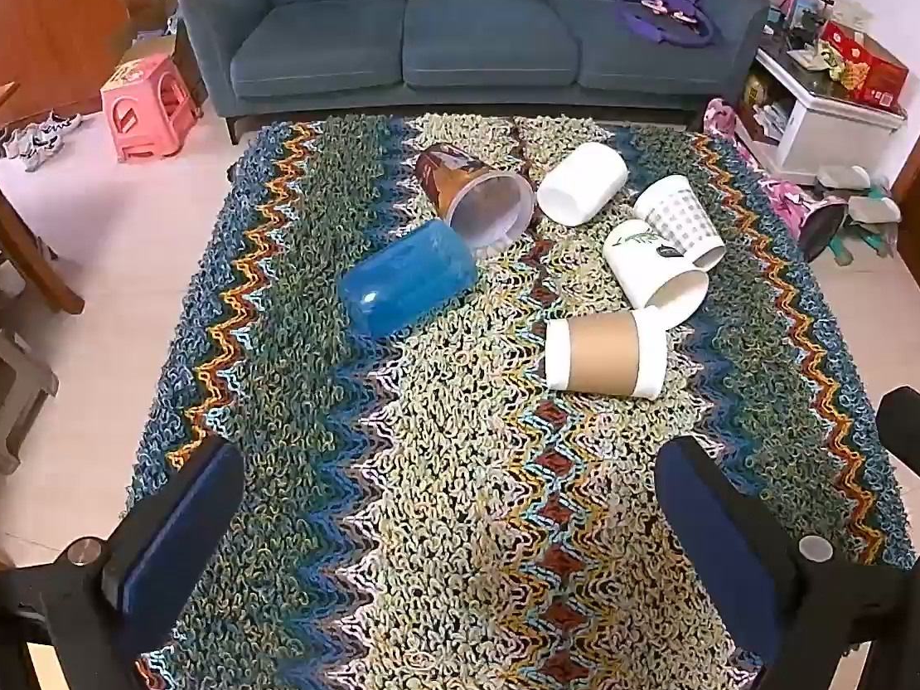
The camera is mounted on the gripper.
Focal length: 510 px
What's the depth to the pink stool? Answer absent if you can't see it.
155.9 cm.
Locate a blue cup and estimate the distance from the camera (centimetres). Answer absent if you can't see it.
(406, 291), 38.1 cm
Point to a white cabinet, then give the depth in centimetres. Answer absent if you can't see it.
(825, 117), 124.3 cm
